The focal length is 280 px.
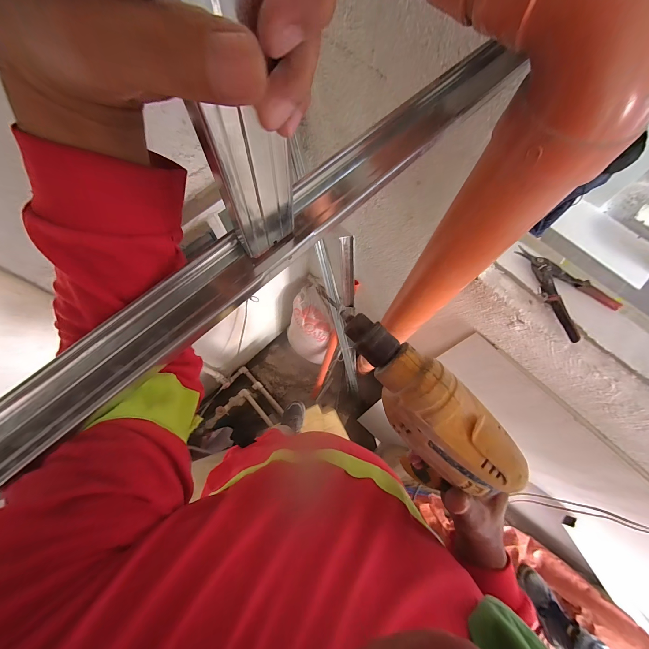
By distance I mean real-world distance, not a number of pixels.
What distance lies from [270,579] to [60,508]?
114 millimetres

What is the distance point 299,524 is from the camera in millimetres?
202

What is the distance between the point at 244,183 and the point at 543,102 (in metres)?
0.264

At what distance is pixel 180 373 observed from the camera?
0.257 meters

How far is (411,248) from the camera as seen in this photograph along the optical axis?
2.465 feet

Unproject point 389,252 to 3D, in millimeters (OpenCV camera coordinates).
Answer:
(202, -223, 859)

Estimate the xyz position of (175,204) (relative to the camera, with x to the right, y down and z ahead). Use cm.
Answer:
(-10.4, -8.3, 19.3)

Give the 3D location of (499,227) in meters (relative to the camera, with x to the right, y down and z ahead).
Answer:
(0.235, -0.130, 0.371)

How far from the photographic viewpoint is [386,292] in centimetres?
100.5

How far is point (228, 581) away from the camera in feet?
0.475

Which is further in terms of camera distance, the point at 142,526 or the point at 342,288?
the point at 342,288

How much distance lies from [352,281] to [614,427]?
0.810m

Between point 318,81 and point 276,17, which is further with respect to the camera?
point 318,81

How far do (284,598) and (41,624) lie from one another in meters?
0.103

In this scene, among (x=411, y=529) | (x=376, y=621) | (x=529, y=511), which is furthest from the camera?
(x=529, y=511)

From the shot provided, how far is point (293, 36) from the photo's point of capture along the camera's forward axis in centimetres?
10.0

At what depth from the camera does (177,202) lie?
0.636 ft

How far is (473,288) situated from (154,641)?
2.453 feet

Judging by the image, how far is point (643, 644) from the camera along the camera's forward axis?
94.5 cm

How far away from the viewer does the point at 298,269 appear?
149.2 cm

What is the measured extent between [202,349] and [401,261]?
3.455 feet

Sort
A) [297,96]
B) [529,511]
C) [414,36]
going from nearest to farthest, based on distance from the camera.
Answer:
1. [297,96]
2. [414,36]
3. [529,511]

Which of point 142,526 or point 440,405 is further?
point 440,405
